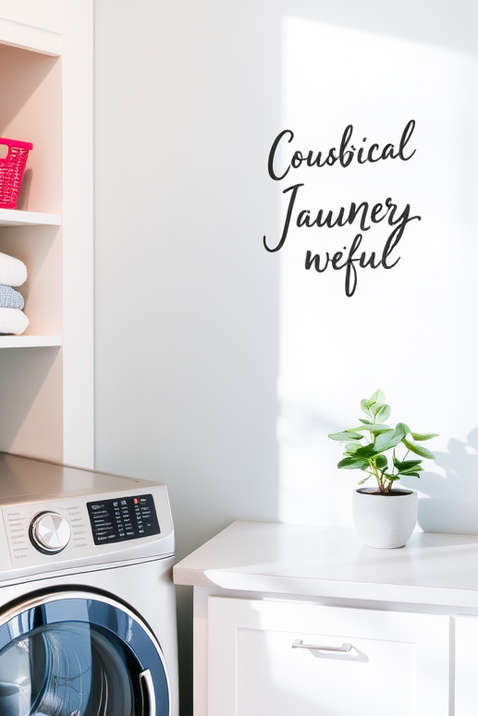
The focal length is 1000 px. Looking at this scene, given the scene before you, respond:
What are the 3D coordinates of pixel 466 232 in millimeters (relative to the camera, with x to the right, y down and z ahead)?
(552, -304, 2452)

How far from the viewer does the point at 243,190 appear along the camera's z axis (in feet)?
8.67

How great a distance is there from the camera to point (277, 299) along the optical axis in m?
2.61

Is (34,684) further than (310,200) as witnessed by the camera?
No

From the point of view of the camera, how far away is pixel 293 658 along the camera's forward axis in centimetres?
211

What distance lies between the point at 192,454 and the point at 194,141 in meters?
0.84

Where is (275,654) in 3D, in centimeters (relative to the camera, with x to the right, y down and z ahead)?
(8, 64, 212)

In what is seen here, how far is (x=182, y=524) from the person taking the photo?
107 inches

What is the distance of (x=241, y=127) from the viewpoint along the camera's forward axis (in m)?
2.64

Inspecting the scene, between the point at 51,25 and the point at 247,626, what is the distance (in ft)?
5.21

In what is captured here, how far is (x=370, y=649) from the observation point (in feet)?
6.75

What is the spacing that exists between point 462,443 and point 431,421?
9cm

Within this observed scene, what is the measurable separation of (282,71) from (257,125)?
148 millimetres

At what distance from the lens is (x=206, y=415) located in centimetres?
269

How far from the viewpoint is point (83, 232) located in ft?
8.92

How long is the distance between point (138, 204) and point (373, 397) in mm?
838

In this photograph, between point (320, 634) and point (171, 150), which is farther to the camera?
point (171, 150)

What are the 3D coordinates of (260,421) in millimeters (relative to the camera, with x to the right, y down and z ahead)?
(56, 170, 2640)

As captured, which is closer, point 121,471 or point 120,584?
point 120,584

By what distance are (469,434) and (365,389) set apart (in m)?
0.28

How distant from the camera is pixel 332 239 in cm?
256
